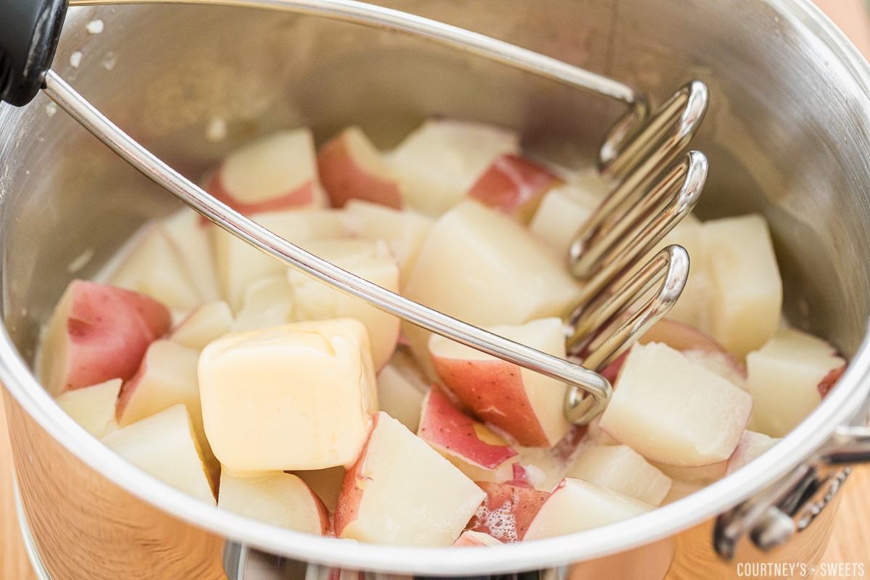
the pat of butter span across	3.8cm
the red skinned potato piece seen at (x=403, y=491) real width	3.0cm
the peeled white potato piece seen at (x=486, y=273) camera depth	31.2cm
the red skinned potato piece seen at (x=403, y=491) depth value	26.3cm
